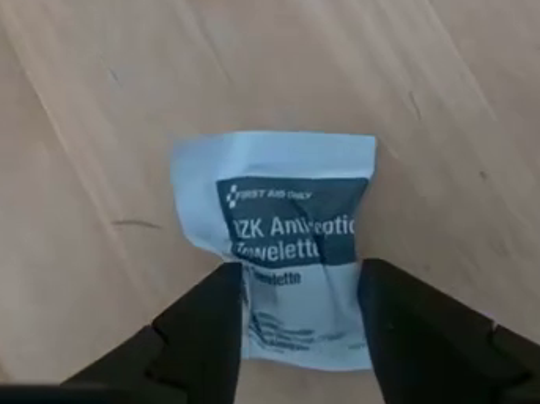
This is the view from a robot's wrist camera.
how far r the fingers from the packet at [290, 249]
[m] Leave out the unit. 0.007
